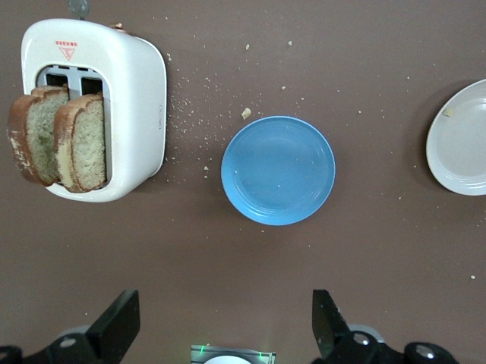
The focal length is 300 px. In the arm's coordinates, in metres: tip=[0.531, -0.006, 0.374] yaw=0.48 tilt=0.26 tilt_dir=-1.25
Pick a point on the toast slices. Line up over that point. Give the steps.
Toast slices: pixel (57, 143)
Spot straight below the gripper: (248, 149)
Offset right in the image: about -0.184 m
Offset up in the image: about 0.058 m
Image right, in the arm's axes = (cos(yaw), sin(yaw)) = (cos(0.48), sin(0.48)) = (0.887, 0.462)
Image up, in the arm's axes = (-sin(yaw), cos(yaw)) = (-0.462, 0.887)
Move = offset right * image right + offset up * image up = -0.184 * (0.887, 0.462) + 0.058 * (-0.462, 0.887) = (-0.190, -0.034) m
Target = tip + move = (0.531, -0.006) + (-0.190, -0.034) = (0.341, -0.040) m
Distance to move = sqrt((-0.190)^2 + (-0.034)^2) = 0.193 m
Lined up before the move (within 0.02 m)? 0.193 >= 0.02, so no
